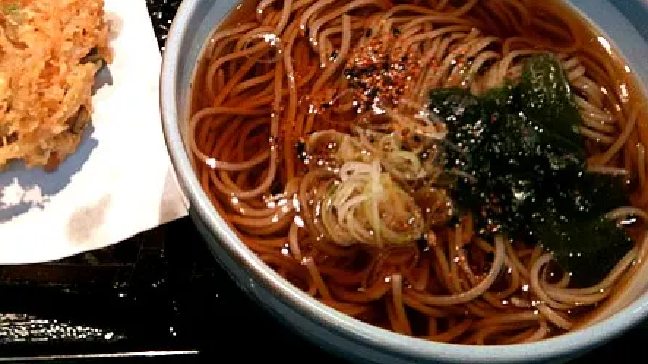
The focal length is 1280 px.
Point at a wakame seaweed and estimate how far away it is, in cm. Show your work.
Pixel: (534, 168)
Opposite edges: (461, 89), (607, 271)
Apparent span = √((607 - 461)² + (271 - 89)²) = 233 px
Real span ≈ 8.0 cm
Distance from the camera = focal length × real span / apparent span = 1280 × 8.0 / 233 = 43.9 cm
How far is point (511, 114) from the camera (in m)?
0.449
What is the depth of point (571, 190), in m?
0.440
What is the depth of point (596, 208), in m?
0.438
